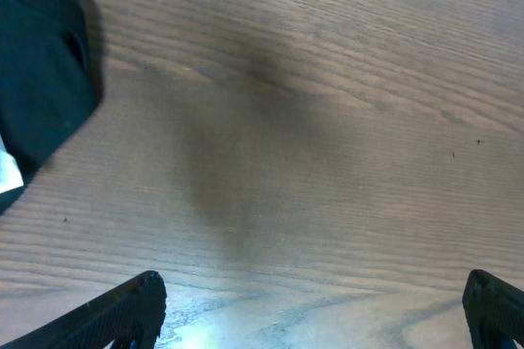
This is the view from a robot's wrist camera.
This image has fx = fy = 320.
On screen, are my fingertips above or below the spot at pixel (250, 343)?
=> Above
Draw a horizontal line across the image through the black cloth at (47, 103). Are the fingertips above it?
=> No
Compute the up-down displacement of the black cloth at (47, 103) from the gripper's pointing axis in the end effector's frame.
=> 0.8 in up
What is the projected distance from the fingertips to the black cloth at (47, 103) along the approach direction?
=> About 6.0 in
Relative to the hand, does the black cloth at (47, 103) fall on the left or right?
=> Left
